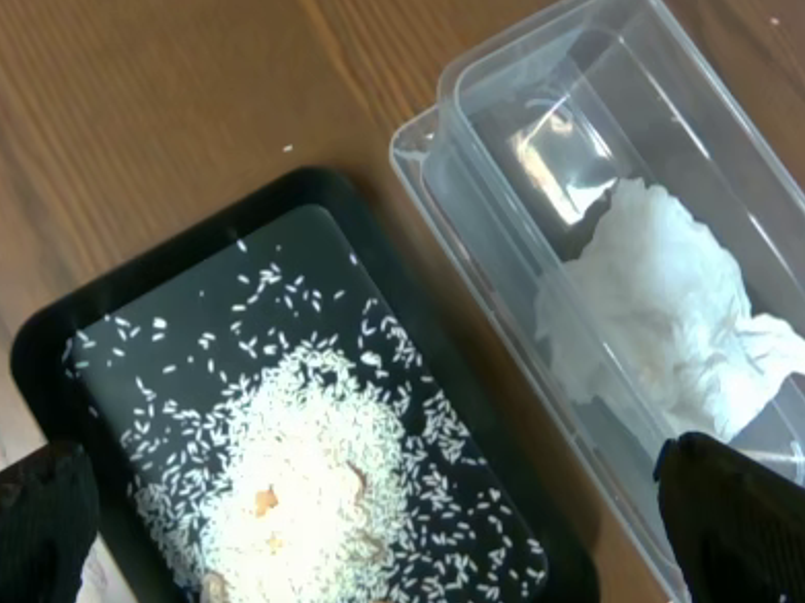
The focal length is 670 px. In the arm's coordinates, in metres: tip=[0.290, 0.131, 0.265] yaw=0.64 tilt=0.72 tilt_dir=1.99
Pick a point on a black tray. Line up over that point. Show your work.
Black tray: at (307, 213)
Spot straight below the gripper: (270, 418)
Gap right in the image ≈ 0.016 m
Gap up in the image ≈ 0.114 m
Image right, in the arm's axes = (cos(yaw), sin(yaw)) = (cos(0.64), sin(0.64)) = (0.802, 0.597)
Image up, in the arm's axes = (-sin(yaw), cos(yaw)) = (-0.597, 0.802)
Move = gap right × image right + gap up × image up = 0.016 × (0.802, 0.597) + 0.114 × (-0.597, 0.802) = (-0.055, 0.101) m
Goal = tip + move = (0.290, 0.131) + (-0.055, 0.101) = (0.235, 0.232) m
Length of the move = √((-0.055)² + 0.101²) = 0.115 m
Lined up to begin with (within 0.02 m)? 0.115 ≥ 0.02, so no
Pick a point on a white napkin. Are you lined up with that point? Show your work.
White napkin: at (709, 357)
Spot straight below the gripper: (270, 418)
Gap right in the image ≈ 0.236 m
Gap up in the image ≈ 0.034 m
Image right, in the arm's axes = (cos(yaw), sin(yaw)) = (cos(0.64), sin(0.64)) = (0.802, 0.597)
Image up, in the arm's axes = (-sin(yaw), cos(yaw)) = (-0.597, 0.802)
Move = gap right × image right + gap up × image up = 0.236 × (0.802, 0.597) + 0.034 × (-0.597, 0.802) = (0.169, 0.168) m
Goal = tip + move = (0.290, 0.131) + (0.169, 0.168) = (0.459, 0.299) m
Length of the move = √(0.169² + 0.168²) = 0.238 m
Lined up (within 0.02 m)? 0.238 ≥ 0.02, so no
